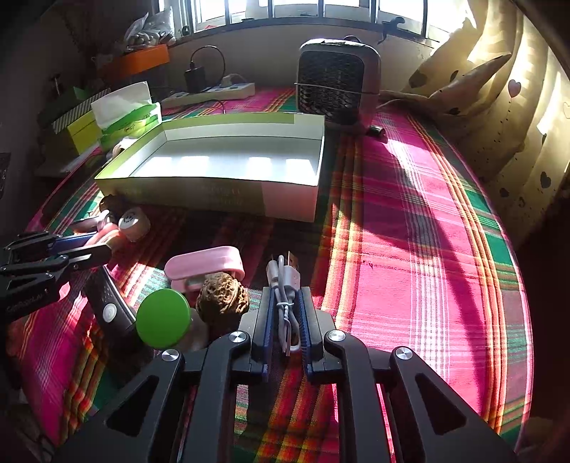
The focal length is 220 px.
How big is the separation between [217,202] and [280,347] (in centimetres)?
11.8

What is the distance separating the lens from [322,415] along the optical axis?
0.08m

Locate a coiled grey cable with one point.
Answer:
(285,299)

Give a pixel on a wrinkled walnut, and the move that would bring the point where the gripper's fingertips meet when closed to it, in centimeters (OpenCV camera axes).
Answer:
(223, 297), offset (-3.1, -0.7, -2.6)

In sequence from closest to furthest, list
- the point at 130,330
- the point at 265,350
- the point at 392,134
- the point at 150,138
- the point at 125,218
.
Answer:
the point at 265,350 < the point at 130,330 < the point at 125,218 < the point at 150,138 < the point at 392,134

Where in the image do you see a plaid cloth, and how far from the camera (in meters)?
(409,228), 0.162 meters

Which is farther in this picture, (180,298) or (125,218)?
(125,218)

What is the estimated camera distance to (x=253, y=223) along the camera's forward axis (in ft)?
0.55

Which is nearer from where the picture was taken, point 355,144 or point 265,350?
point 265,350

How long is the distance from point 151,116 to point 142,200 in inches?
9.38

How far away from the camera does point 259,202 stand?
6.22 inches

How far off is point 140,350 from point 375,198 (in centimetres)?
22.1

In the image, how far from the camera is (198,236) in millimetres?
163

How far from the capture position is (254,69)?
0.49 meters

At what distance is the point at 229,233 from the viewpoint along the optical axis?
16.4 centimetres

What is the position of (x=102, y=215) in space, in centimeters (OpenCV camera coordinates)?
(-17.2, -2.3, 15.5)

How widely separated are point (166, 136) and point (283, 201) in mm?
259

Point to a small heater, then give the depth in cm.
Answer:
(337,85), 21.8 cm

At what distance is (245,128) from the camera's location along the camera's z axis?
256 millimetres

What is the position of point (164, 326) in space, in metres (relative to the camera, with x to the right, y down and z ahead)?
(-0.057, 0.042, 0.089)

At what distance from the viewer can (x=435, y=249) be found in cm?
14.6
